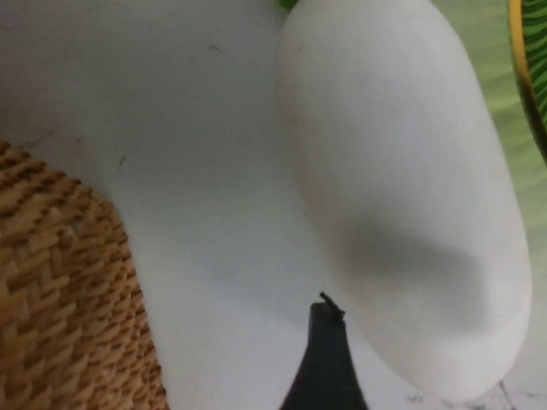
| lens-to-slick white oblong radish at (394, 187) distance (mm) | 134 |
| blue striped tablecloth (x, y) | no blue striped tablecloth in view |
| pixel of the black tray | not found |
